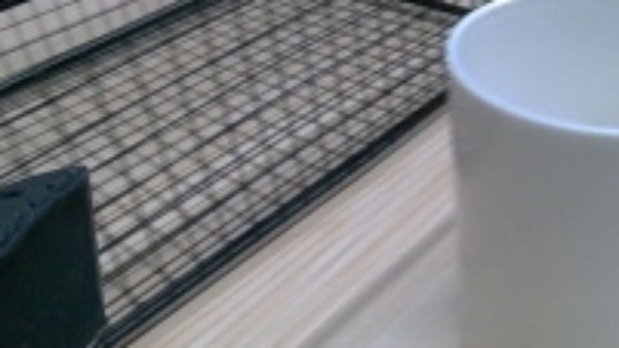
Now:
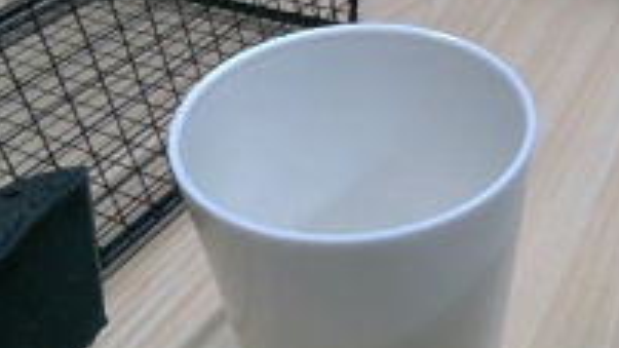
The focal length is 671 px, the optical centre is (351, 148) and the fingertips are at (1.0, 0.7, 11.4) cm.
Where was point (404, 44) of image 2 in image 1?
out of view
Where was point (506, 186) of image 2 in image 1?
out of view
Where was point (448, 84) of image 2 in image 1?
out of view
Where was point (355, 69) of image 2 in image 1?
[583, 28]
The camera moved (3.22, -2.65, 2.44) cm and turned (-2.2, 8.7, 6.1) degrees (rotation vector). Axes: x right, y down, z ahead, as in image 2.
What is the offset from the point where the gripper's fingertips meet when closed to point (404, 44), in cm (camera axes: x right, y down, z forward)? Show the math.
Match in image 1: out of view, so can't triangulate
Estimated depth ≈ 16.1 cm
Right of the camera = (x - centre x) * depth / focal length = (404 - 351) * 16.1 / 671 = 1.3 cm
Down from the camera = (y - centre y) * depth / focal length = (44 - 148) * 16.1 / 671 = -2.5 cm
Offset = (right, down, depth) - fingertips = (1.3, -2.5, 16.1) - (1.0, 0.7, 11.4) = (0.3, -3.2, 4.7) cm
Between the fingers? no
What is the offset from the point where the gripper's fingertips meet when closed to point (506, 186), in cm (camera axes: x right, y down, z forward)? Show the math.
Match in image 1: out of view, so can't triangulate
Estimated depth ≈ 11.4 cm
Right of the camera = (x - centre x) * depth / focal length = (506 - 351) * 11.4 / 671 = 2.6 cm
Down from the camera = (y - centre y) * depth / focal length = (186 - 148) * 11.4 / 671 = 0.6 cm
Offset = (right, down, depth) - fingertips = (2.6, 0.6, 11.4) - (1.0, 0.7, 11.4) = (1.6, -0.1, 0.0) cm
Between the fingers? yes
